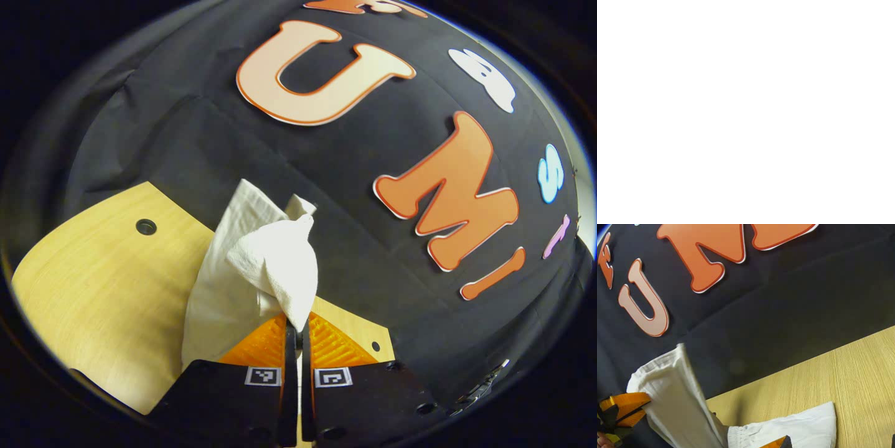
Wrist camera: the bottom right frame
What's the camera depth reading for point column 760, row 234?
37.6 cm.

Hey, which is nearer the camera, the trousers at column 805, row 439 or point column 721, row 278?
The trousers at column 805, row 439.

Report the depth value at point column 848, row 336.
47.7 cm.

Could you work out the distance between the trousers at column 805, row 439 and point column 893, row 245?
49.8 cm.

Please tell me the depth of point column 790, row 412 as seen from the camera.
42.9 cm.

Depth reading at point column 893, row 245?
29.0 cm.

Say whether point column 872, row 310 sits closer to the lens than point column 876, row 261 does. Reply YES or NO.
NO.

Could you work out the distance between point column 760, row 234 and point column 790, row 412?
47.6 cm.

